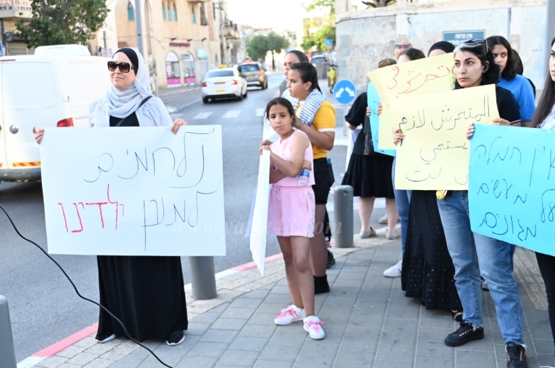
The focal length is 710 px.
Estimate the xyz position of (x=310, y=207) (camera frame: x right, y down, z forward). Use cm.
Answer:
(24, 17, 507)

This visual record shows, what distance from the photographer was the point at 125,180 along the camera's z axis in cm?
483

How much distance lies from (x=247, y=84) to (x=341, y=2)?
51.2 ft

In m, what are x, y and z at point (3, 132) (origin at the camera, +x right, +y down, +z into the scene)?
(-4.38, -0.82, 11.20)

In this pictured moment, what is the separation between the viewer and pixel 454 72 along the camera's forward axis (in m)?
5.15

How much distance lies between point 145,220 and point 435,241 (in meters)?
2.16

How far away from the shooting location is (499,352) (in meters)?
4.70

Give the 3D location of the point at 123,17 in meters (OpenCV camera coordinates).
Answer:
(-13.48, -14.45, 62.19)

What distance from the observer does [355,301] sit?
19.1 feet

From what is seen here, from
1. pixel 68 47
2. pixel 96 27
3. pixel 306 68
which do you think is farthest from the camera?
pixel 96 27

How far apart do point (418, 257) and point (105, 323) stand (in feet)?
7.95

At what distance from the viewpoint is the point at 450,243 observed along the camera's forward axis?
4923 millimetres

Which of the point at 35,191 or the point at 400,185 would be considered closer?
the point at 400,185

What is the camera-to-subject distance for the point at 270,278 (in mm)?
6569

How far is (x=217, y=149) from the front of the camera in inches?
186

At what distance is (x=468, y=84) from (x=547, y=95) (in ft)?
2.40

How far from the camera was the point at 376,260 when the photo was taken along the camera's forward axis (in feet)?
23.3

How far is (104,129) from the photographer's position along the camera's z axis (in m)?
4.76

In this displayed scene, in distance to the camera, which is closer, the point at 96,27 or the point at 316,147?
the point at 316,147

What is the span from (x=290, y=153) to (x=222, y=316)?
1.47 meters

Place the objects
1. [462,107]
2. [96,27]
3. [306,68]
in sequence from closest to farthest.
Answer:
[462,107] < [306,68] < [96,27]

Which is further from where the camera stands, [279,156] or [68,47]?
[68,47]

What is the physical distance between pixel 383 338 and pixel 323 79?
4568 cm
